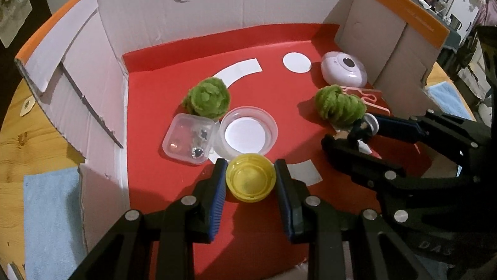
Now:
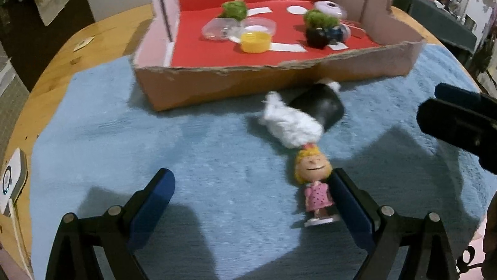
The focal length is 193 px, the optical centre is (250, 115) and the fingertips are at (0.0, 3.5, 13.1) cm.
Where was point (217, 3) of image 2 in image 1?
[184, 56]
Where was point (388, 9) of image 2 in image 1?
[423, 80]
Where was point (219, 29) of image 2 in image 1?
[189, 136]
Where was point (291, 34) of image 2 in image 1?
[298, 129]
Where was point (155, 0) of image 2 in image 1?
[72, 114]
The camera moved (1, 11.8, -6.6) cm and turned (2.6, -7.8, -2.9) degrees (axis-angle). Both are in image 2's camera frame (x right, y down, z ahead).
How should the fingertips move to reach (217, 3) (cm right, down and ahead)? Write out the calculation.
In image 1: (184, 56)
Lens distortion: too large to triangulate
Estimated depth ≈ 26.0 cm
Right of the camera ≈ -5.1 cm
Down from the camera ≈ -17.3 cm
Offset = (right, down, depth) - fingertips = (-5.1, -17.3, 26.0) - (0.0, 3.5, 13.1) = (-5.1, -20.8, 12.9) cm
If I closed now, would that point be between the fingertips? no
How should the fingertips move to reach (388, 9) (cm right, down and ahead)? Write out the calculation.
In image 1: (423, 80)
Lens distortion: too large to triangulate
Estimated depth ≈ 17.6 cm
Right of the camera ≈ 18.1 cm
Down from the camera ≈ -13.9 cm
Offset = (right, down, depth) - fingertips = (18.1, -13.9, 17.6) - (0.0, 3.5, 13.1) = (18.1, -17.4, 4.5) cm
If I closed now, would that point be between the fingertips? no
